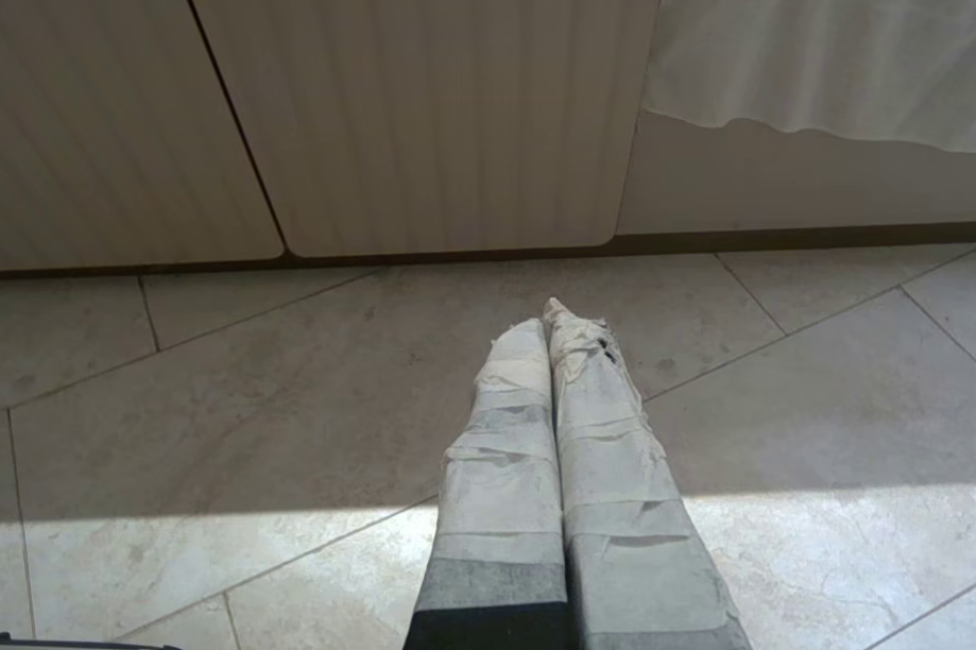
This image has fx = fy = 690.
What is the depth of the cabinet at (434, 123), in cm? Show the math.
Real size: about 41.5 cm
Edges: (241, 123), (634, 123)
Apparent size = 634 - 241 = 393 px
Depth = focal length * real size / apparent size = 690 * 41.5 / 393 = 72.9 cm
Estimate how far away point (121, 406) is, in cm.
84.0
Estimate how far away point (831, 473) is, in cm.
77.7
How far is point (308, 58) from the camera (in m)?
0.66
